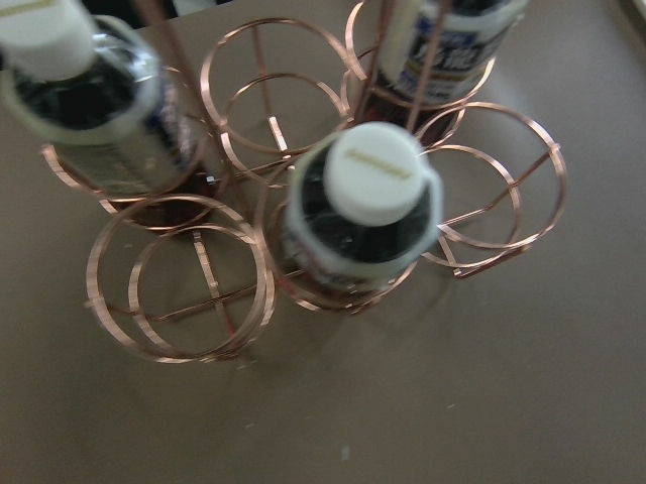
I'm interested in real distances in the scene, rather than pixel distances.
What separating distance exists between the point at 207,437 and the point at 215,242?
5.45 inches

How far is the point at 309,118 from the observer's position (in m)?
0.382

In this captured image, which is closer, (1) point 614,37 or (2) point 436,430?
(2) point 436,430

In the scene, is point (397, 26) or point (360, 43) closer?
point (397, 26)

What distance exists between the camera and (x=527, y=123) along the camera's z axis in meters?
0.388

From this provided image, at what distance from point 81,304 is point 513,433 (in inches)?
12.79

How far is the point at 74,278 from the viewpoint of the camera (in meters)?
0.344

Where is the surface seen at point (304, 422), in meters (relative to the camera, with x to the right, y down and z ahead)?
(-0.013, 0.126, 0.331)

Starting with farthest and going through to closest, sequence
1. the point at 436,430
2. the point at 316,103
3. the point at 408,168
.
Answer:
the point at 316,103
the point at 436,430
the point at 408,168

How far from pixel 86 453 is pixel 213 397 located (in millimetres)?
92

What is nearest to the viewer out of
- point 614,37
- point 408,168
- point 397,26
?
point 408,168

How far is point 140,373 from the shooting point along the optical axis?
0.333m

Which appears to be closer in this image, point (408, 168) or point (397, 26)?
point (408, 168)

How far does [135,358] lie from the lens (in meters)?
0.334

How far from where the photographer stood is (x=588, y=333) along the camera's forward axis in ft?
1.162

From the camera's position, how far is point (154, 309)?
0.343 metres

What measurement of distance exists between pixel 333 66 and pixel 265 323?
219mm

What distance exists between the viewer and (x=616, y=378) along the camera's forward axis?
0.348 metres

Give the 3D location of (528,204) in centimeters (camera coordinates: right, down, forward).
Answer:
(16.4, -3.3, 37.5)

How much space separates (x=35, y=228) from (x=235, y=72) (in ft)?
0.648

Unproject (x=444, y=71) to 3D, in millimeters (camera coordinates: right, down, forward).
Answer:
(65, -93, 250)

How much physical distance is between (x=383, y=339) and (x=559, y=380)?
134 mm

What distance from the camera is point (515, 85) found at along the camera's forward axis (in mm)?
398
